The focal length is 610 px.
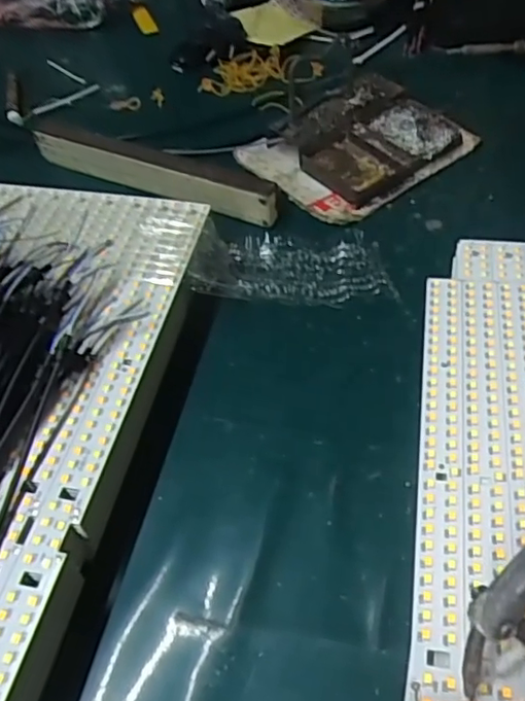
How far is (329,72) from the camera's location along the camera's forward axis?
52.1 centimetres

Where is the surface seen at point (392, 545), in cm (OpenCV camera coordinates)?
(5.9, 8.8, 27.7)

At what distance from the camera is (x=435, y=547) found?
24.1 centimetres

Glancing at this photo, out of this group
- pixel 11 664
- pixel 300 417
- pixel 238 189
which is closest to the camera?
pixel 11 664

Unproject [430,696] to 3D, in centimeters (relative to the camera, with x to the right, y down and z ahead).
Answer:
(5.7, 11.8, 20.9)

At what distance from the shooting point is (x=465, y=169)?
0.447 metres

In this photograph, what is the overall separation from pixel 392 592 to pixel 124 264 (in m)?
0.220

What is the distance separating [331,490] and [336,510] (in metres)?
0.010

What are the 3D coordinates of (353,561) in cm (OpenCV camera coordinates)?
(4.1, 9.4, 27.4)

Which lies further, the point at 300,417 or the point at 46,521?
the point at 300,417

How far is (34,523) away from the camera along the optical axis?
255 mm

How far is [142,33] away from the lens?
2.000 ft

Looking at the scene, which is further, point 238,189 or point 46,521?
point 238,189

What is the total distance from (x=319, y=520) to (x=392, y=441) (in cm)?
5.7

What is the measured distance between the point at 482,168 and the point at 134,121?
0.282 metres

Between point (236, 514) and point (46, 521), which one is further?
point (236, 514)

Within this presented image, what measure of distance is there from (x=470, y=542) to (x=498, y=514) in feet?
0.057

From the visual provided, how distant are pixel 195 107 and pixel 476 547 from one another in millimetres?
426

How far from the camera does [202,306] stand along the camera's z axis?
342mm

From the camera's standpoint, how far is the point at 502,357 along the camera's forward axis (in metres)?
0.293

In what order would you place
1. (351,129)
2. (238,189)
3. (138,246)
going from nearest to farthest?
(138,246) → (238,189) → (351,129)

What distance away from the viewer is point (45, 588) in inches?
9.44

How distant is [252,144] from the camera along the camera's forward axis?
47.3cm
